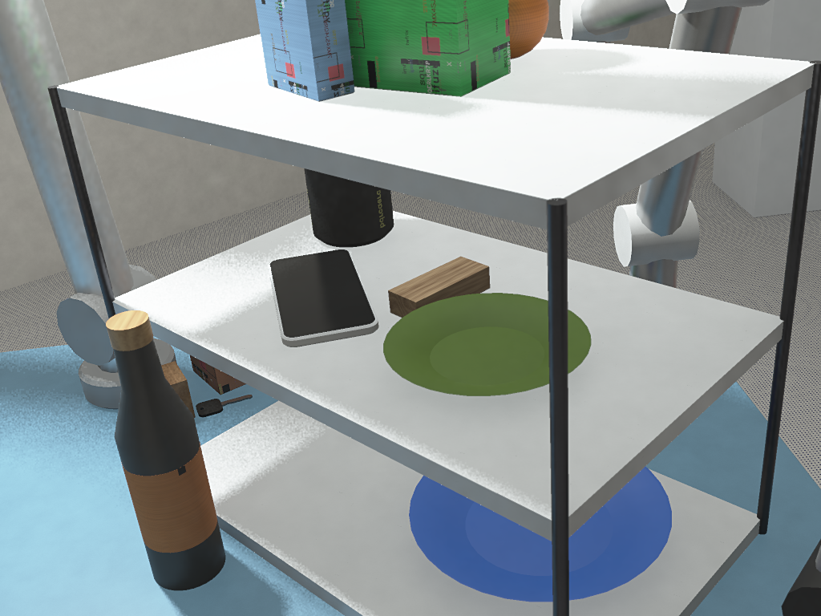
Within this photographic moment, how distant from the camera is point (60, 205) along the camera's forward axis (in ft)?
2.98

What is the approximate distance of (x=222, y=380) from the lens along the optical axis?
991 mm

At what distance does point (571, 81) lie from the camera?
578 mm

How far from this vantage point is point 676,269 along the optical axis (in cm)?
92.1

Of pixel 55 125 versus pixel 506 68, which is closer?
pixel 506 68

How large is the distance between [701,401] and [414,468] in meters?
0.19

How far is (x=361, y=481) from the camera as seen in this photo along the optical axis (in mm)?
818

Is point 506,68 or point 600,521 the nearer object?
point 506,68

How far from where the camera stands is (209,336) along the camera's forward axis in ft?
2.30

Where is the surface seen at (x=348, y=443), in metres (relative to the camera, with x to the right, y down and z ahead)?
(-0.059, 0.128, 0.872)

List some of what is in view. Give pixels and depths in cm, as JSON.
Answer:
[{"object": "phone", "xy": [321, 298], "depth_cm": 72.4}, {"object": "bottle", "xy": [163, 463], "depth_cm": 68.1}]

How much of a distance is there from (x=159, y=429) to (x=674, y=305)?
39.1 cm

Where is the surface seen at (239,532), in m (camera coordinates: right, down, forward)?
(-0.145, 0.189, 0.775)

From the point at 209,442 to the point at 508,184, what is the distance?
0.56 metres

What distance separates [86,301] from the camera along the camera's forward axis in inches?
36.85

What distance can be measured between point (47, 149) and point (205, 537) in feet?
1.36

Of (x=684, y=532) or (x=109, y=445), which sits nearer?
(x=684, y=532)

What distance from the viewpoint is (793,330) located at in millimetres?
2604
